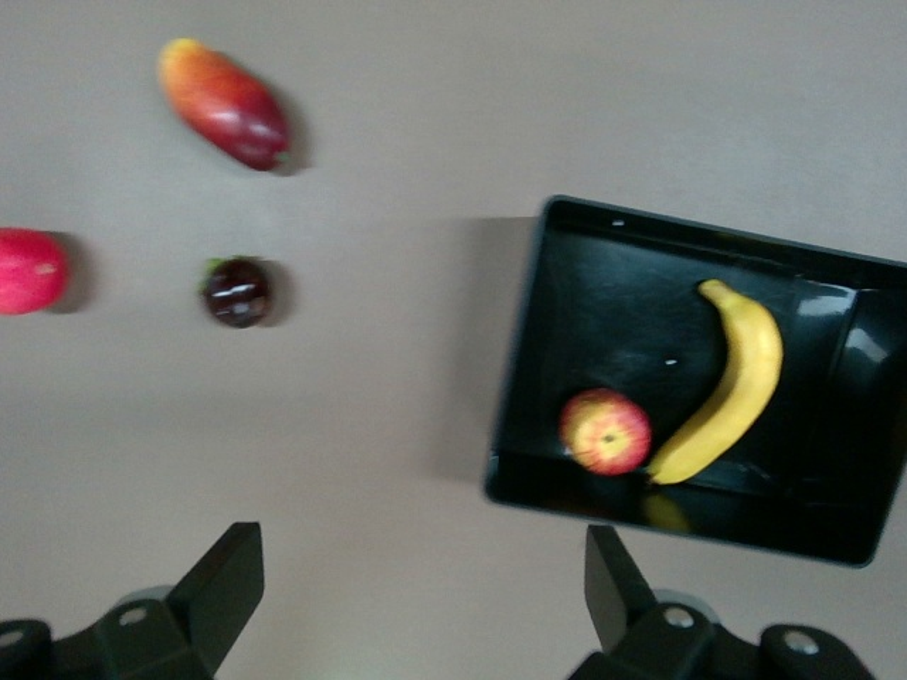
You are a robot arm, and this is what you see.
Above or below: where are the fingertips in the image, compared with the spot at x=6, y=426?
In the image, the fingertips are below the spot at x=6, y=426.
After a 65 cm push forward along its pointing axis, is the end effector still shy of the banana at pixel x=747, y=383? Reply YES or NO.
NO
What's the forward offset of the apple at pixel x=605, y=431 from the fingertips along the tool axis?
That'd be 11.5 in.
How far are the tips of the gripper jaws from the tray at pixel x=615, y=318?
My estimate: 15.2 in.
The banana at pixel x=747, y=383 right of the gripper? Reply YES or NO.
YES
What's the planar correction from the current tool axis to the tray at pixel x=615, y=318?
The alignment correction needed for the tray at pixel x=615, y=318 in the end effector's frame is 6.1 in to the right and 2.3 in up.
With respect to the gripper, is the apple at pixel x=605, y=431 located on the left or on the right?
Right for the apple at pixel x=605, y=431.
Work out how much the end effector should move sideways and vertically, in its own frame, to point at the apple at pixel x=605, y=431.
It's 5.2 in to the right and 1.4 in down.
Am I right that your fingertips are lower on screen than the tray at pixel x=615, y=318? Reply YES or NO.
YES.
